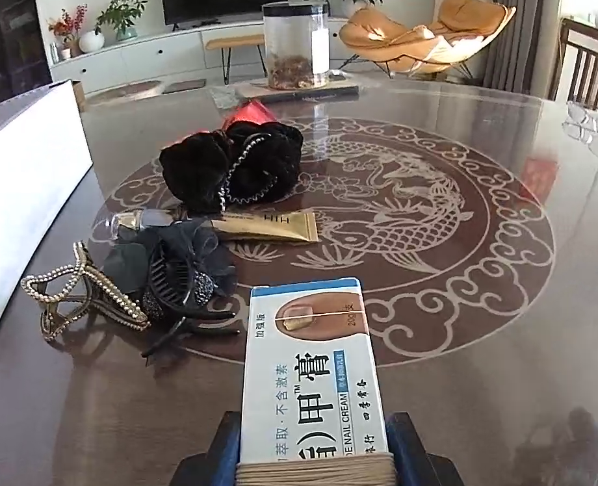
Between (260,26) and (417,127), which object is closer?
(417,127)

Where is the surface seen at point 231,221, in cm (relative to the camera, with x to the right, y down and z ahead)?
(-4.2, -1.4, 24.8)

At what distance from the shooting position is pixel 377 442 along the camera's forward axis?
0.312ft

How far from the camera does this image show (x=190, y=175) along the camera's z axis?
0.233 metres

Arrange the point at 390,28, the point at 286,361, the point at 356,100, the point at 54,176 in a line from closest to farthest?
the point at 286,361 → the point at 54,176 → the point at 356,100 → the point at 390,28

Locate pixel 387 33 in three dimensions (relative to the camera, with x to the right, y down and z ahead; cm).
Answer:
(46.6, -118.2, 196.6)

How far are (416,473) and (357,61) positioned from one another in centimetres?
231.0

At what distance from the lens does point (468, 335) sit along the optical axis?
0.190m

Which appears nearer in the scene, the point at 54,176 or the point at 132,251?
the point at 132,251

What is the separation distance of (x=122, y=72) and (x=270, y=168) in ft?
9.180

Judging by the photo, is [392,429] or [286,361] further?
[286,361]

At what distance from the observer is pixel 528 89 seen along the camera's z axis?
7.122ft

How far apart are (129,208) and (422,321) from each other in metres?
0.234

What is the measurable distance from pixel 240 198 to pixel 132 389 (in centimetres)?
15.5

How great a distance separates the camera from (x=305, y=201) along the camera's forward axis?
0.960 feet

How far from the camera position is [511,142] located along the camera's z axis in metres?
0.412

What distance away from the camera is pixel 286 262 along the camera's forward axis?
23.8 centimetres

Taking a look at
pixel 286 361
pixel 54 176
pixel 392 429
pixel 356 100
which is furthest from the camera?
pixel 356 100

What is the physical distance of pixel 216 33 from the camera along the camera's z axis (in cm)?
240.5

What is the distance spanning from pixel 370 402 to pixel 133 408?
0.115 metres

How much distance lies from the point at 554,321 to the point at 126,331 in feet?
0.792

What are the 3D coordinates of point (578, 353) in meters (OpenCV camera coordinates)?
(0.155, 0.054, 0.176)

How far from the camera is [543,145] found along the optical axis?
1.366 ft
